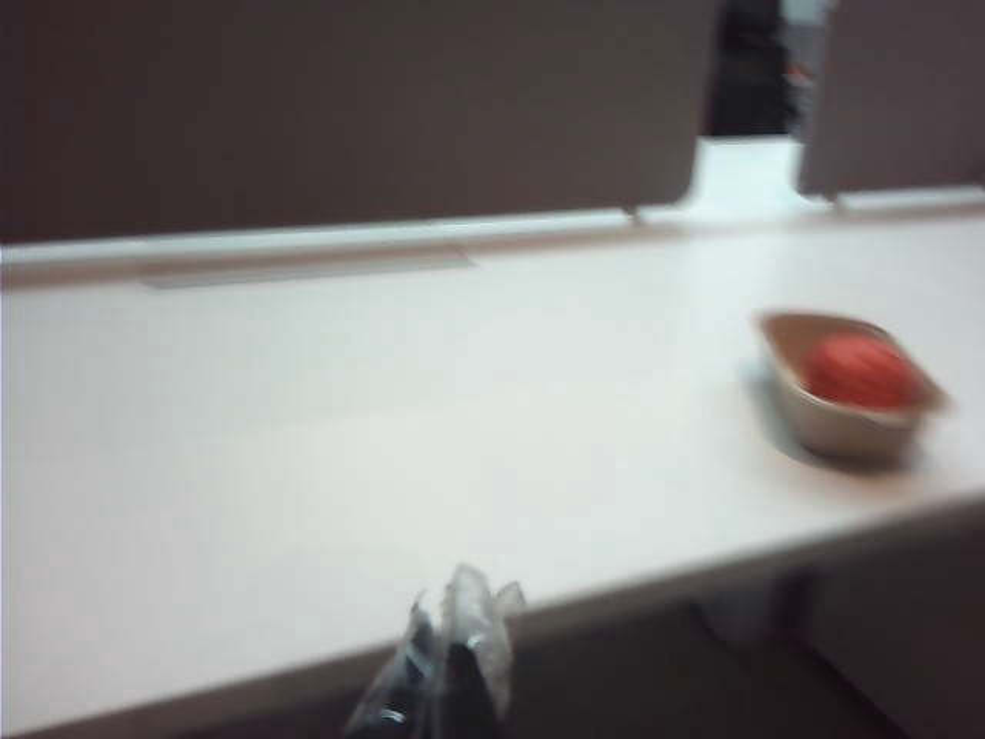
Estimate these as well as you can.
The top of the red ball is 71 millimeters above the table.
